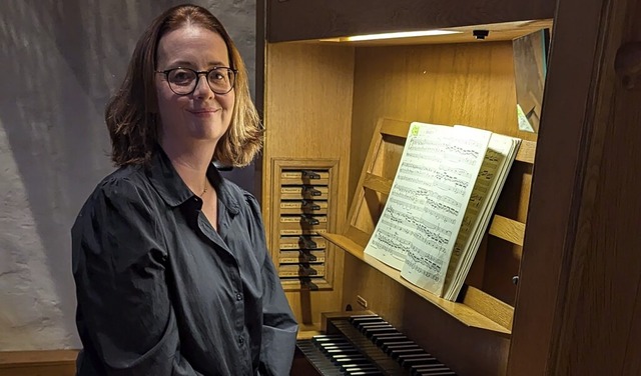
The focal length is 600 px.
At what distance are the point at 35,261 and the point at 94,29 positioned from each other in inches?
37.0

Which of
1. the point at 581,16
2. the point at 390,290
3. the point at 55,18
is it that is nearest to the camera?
the point at 581,16

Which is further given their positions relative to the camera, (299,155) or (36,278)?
(36,278)

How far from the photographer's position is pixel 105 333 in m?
1.17

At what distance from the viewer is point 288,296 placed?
2.11 m

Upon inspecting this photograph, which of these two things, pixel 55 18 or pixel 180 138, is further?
pixel 55 18

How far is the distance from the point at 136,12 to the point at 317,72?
79 centimetres

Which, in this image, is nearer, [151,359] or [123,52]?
[151,359]

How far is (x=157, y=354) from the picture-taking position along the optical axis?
3.81ft

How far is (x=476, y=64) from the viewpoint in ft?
4.83

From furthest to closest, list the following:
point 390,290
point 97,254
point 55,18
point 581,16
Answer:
point 55,18, point 390,290, point 97,254, point 581,16

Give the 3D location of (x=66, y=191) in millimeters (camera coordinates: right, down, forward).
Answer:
(-996, 14, 2352)

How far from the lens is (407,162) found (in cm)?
163

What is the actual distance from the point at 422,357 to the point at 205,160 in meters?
0.79

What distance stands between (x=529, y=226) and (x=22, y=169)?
79.4 inches

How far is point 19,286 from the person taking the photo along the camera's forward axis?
93.9 inches

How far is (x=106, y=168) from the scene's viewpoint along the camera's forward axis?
237cm

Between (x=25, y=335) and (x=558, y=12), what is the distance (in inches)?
93.9

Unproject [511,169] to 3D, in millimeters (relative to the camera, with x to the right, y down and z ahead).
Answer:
(433, -42, 1360)

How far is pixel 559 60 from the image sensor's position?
83cm

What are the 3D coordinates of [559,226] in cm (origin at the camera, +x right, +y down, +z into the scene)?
(34, 5, 85)

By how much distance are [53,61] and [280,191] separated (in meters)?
1.00

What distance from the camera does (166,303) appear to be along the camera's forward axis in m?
1.19
